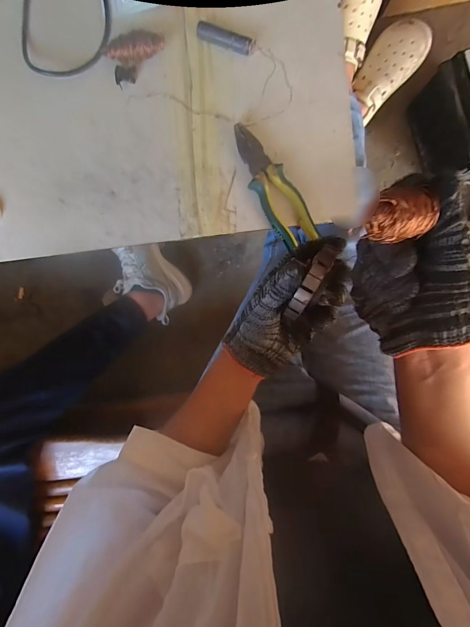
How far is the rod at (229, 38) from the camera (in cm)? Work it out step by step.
Edges: (196, 28), (253, 49)
True size parallel to the image plane ≈ 8.0 cm
Size in pixels = √((253 - 196)² + (49 - 28)²) = 61 px
Focal length ≈ 320 px
Distance = focal length × true size / size in pixels = 320 × 8.0 / 61 = 42.0 cm
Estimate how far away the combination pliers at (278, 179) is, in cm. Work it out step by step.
Edges: (240, 123), (306, 239)
True size parallel to the image plane ≈ 18.1 cm
Size in pixels = √((306 - 240)² + (239 - 123)²) = 133 px
Distance = focal length × true size / size in pixels = 320 × 18.1 / 133 = 43.5 cm
